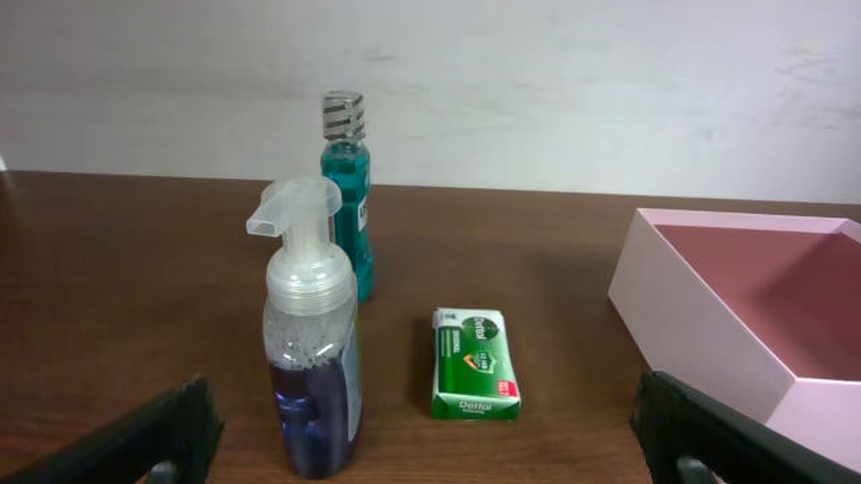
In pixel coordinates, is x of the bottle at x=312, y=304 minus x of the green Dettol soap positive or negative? negative
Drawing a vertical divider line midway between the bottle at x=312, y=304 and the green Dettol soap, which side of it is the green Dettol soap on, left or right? right
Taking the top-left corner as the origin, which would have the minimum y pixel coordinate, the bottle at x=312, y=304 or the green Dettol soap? the bottle
